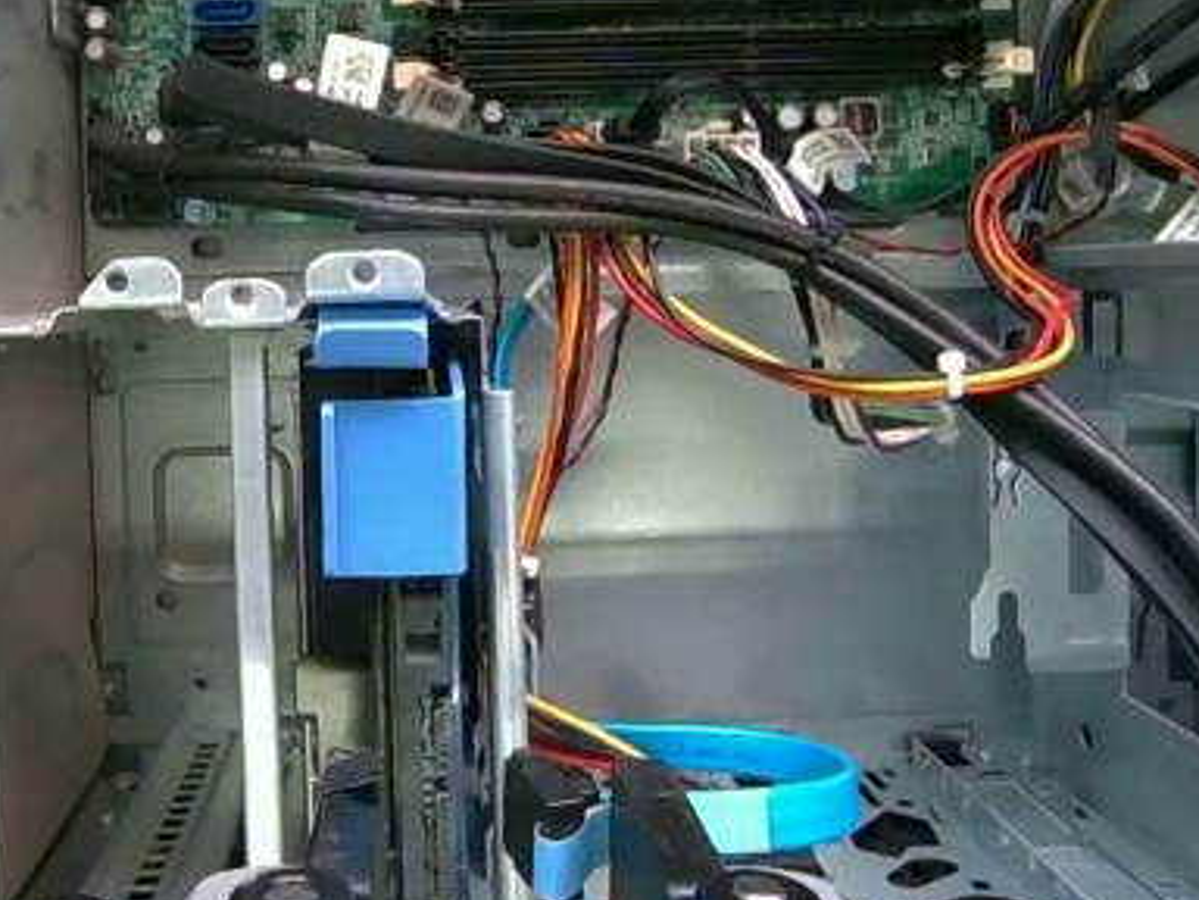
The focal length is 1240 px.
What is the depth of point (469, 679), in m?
0.191
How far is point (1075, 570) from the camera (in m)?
0.283
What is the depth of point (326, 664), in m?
0.186
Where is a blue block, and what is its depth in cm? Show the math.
Position in the image: (394, 451)
Opposite edges: (392, 402), (395, 577)
Size in the image = √((395 - 392)² + (577 - 402)²) = 175 px
Physical size ≈ 2.6 cm
Depth = focal length × physical size / size in the image = 1240 × 2.6 / 175 = 18.4 cm
